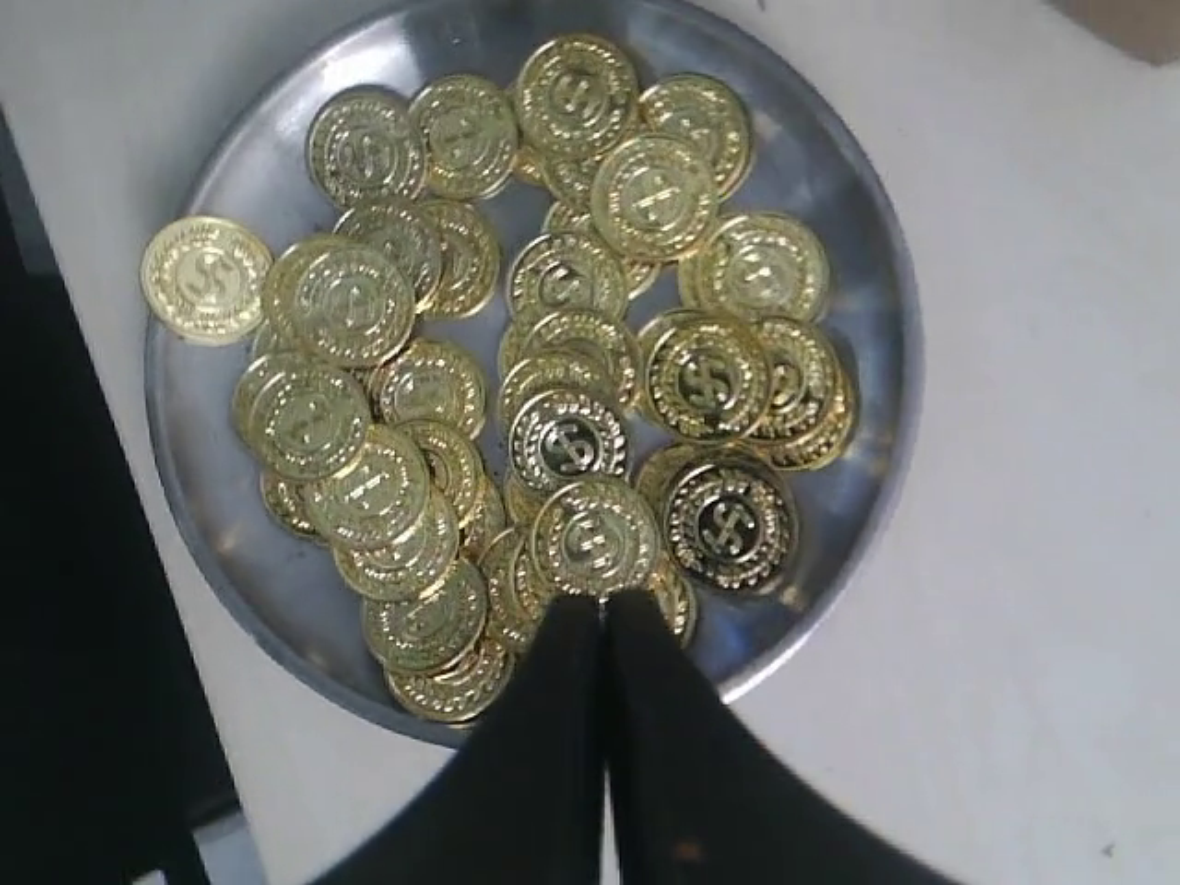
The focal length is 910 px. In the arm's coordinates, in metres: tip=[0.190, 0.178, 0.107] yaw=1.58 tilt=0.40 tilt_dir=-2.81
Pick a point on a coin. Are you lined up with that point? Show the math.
Coin: at (587, 535)
Where the gripper would land: (636, 542)
Gap right in the image: about -0.013 m
Gap up in the image: about 0.001 m
Image right, in the arm's axes = (cos(yaw), sin(yaw)) = (cos(1.58), sin(1.58)) = (-0.009, 1.000)
Image up, in the arm's axes = (-sin(yaw), cos(yaw)) = (-1.000, -0.009)
Move = gap right * image right + gap up * image up = -0.013 * (-0.009, 1.000) + 0.001 * (-1.000, -0.009) = (-0.001, -0.013) m
Goal = tip + move = (0.190, 0.178) + (-0.001, -0.013) = (0.189, 0.165) m
Distance to move = sqrt((-0.001)^2 + (-0.013)^2) = 0.013 m
Lined up (within 0.02 m)? 0.013 < 0.02, so yes
